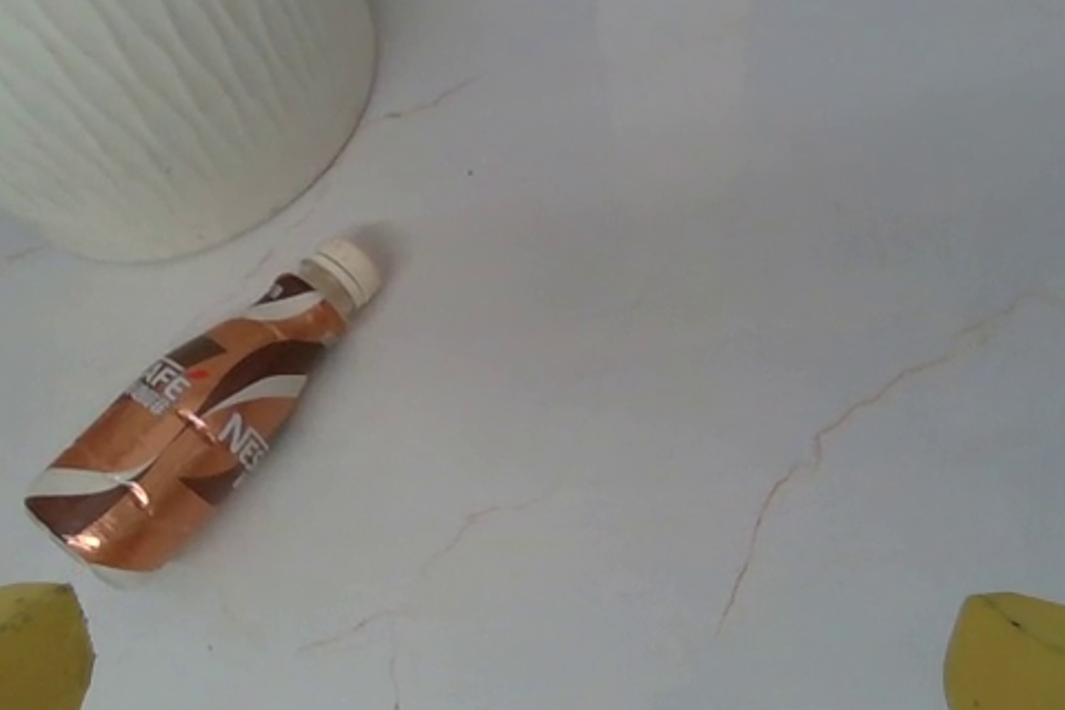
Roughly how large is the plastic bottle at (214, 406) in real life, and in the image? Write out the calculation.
Actual size ~ 16.1 cm
Edges: (70, 551), (365, 256)
Size in pixels = sqrt((365 - 70)**2 + (551 - 256)**2) = 417 px
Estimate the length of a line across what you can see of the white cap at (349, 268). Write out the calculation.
Actual size ~ 3.2 cm
Edges: (323, 241), (374, 295)
Size in pixels = sqrt((374 - 323)**2 + (295 - 241)**2) = 74 px
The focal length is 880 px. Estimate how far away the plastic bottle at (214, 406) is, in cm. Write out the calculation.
Depth = focal length * actual size / size in pixels = 880 * 16.1 / 417 = 34.0 cm
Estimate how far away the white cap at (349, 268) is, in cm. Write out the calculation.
Depth = focal length * actual size / size in pixels = 880 * 3.2 / 74 = 38.1 cm
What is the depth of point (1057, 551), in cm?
30.9
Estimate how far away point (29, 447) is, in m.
0.398
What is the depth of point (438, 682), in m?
0.326
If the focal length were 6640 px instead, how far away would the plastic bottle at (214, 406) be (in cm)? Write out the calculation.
Depth = focal length * actual size / size in pixels = 6640 * 16.1 / 417 = 256.4 cm
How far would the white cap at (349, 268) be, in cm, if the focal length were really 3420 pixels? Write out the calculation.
Depth = focal length * actual size / size in pixels = 3420 * 3.2 / 74 = 147.9 cm
